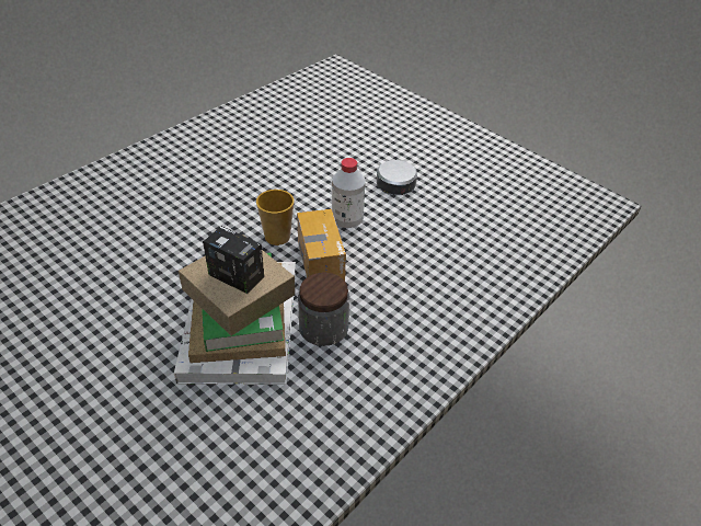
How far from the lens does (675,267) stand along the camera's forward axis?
228.5 cm

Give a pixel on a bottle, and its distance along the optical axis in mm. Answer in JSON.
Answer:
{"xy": [348, 194], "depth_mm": 1221}

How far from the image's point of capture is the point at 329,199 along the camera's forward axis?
4.394ft

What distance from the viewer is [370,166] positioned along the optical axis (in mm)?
1428

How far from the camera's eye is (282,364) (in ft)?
3.30

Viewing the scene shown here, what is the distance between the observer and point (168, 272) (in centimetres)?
117.9

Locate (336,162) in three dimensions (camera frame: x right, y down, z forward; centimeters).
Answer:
(-3.0, -22.1, 143.3)

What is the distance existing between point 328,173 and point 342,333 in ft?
1.51

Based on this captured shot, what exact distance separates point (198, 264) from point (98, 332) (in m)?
0.21

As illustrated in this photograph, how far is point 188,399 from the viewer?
0.99 meters

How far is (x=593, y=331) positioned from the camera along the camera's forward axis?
206.2 centimetres

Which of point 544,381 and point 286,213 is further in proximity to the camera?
point 544,381

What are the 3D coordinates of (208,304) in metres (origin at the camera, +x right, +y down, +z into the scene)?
(-0.212, 0.061, 0.985)

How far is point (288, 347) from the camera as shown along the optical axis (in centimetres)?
106.3

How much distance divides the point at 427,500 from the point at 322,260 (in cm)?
84.5

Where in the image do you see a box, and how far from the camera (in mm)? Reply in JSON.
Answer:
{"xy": [233, 259], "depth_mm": 943}

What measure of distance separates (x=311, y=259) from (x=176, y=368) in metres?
0.28

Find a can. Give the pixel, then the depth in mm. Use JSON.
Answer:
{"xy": [397, 178], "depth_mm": 1342}

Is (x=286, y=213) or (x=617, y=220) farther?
(x=617, y=220)

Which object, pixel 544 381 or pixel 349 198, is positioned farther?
pixel 544 381
